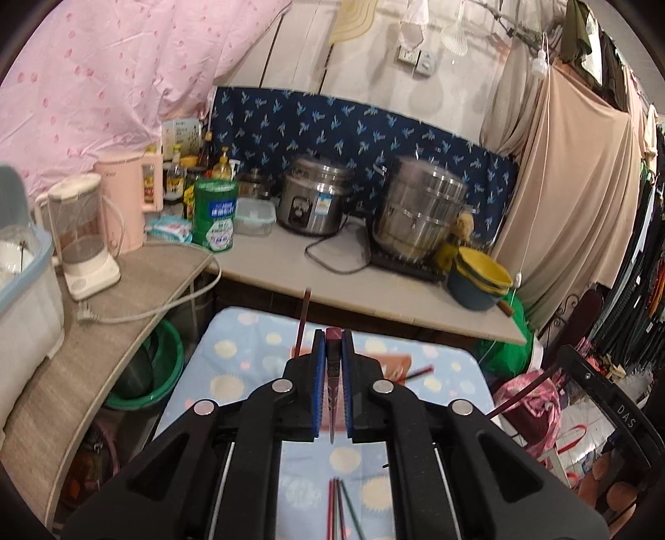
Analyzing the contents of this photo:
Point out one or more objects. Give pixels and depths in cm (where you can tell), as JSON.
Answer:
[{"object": "dark red chopstick", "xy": [332, 399]}, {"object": "rice cooker", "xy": [316, 204], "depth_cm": 82.5}, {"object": "green canister", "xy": [214, 216], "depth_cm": 60.0}, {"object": "steel steamer pot", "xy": [419, 216], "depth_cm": 73.4}, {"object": "green basin", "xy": [158, 365], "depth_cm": 58.9}, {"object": "counter", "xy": [341, 278], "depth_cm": 73.6}]

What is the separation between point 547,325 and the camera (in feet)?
3.380

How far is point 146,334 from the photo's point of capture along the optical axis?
35.9 cm

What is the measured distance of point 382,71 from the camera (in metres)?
0.890

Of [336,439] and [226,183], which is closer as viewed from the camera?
[336,439]

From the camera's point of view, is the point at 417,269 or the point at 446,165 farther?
the point at 446,165

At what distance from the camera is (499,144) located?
0.921 metres

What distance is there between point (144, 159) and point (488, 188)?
1258mm

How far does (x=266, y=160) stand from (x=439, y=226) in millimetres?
799

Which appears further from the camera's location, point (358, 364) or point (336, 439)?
point (336, 439)

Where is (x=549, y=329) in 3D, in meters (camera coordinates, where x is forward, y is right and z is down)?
(1.035, 1.228, 0.339)

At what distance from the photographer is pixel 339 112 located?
91.0 cm

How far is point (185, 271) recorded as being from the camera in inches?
20.67

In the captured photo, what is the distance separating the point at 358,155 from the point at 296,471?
1076 millimetres

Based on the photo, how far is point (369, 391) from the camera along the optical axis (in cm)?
7.5

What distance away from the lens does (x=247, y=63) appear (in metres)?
0.875

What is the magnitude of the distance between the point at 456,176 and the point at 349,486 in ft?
2.765

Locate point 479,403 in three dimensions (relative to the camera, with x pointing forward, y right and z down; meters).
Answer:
(0.471, 0.347, 0.318)
